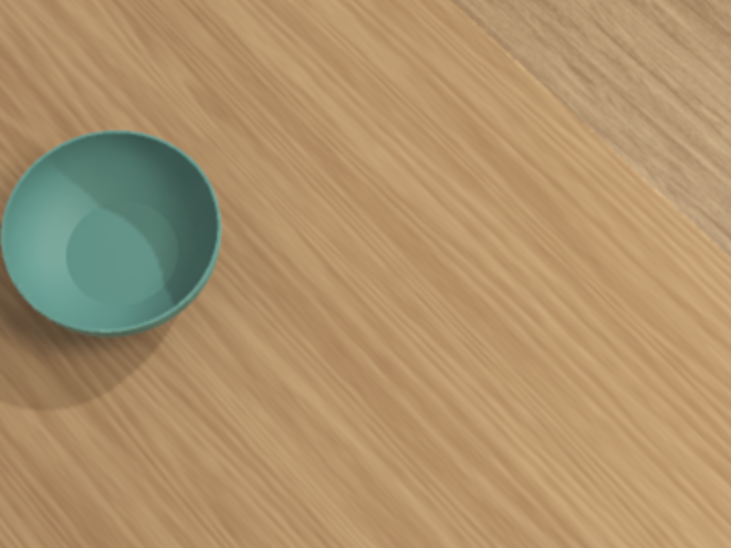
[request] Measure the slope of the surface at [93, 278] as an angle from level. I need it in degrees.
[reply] 0
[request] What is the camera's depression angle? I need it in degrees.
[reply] 69
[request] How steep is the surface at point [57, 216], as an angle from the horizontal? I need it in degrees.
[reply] 33
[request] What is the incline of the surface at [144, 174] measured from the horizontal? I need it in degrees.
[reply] 39
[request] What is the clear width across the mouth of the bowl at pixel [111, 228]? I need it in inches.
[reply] 3.4
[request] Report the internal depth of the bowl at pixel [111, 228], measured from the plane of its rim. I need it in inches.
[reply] 1.0
